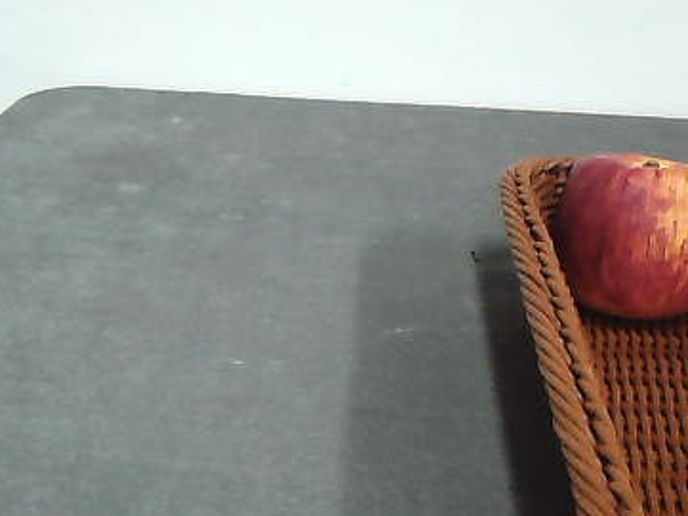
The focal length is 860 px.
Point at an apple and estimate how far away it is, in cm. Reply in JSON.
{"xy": [639, 225], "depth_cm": 35.6}
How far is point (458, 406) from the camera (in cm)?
35.0
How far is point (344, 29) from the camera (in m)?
0.671
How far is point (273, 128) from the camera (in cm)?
65.7
